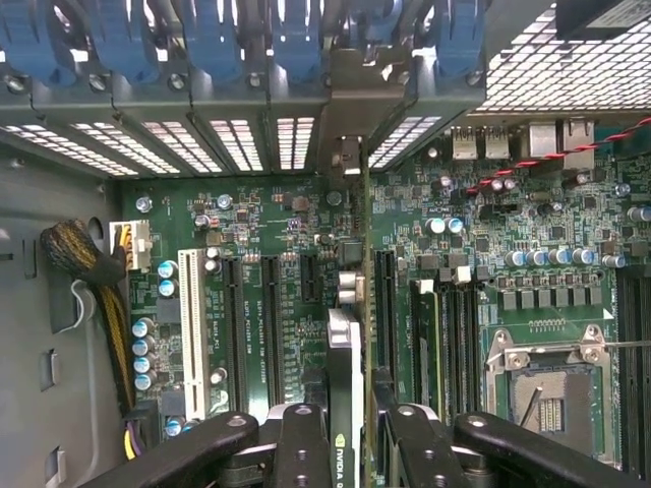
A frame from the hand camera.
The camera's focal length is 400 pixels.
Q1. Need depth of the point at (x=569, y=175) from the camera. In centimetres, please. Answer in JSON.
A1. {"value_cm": 22.6}

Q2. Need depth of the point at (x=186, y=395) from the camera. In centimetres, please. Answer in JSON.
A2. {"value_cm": 20.4}

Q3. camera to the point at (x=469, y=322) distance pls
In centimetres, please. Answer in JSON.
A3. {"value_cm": 22.6}

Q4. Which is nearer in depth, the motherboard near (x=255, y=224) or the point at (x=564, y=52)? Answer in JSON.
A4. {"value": "point at (x=564, y=52)"}

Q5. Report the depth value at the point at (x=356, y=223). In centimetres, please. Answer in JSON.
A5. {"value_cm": 21.7}

